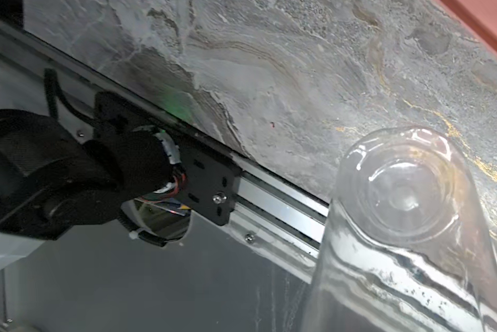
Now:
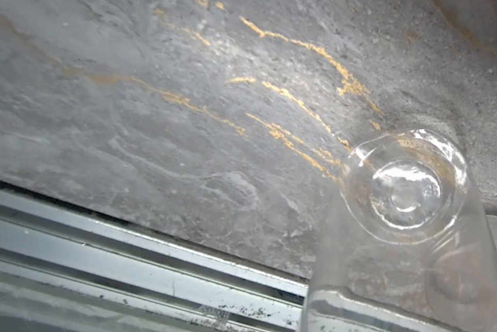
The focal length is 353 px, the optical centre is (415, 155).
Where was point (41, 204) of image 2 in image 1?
[297, 193]
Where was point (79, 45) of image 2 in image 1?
[334, 114]
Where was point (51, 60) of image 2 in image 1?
[322, 121]
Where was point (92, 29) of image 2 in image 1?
[341, 107]
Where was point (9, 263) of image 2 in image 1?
[275, 226]
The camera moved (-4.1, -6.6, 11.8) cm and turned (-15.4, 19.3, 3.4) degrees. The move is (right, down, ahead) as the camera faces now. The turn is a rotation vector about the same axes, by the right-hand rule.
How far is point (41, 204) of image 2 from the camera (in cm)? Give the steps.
Same point in image 1: (297, 193)
Lens distortion: small
With the camera's turn undone = (297, 193) rotated by (15.4, -19.3, -3.4) degrees = (140, 107)
Disparity in x = 140 - 41 = 99 px
Pixels from centre = 140 - 415 = -275 px
Depth = (focal length * move right - pixels from centre * move ahead) / disparity = (353 * (-4.1) - (-275) * 11.8) / 99 = (-1447.3 - (-3245)) / 99 = 1797.7 / 99 = 18.2 cm
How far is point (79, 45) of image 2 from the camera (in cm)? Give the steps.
Same point in image 1: (334, 114)
Lens distortion: small, but non-square pixels can throw off triangulation
Estimated depth ≈ 14.4 cm
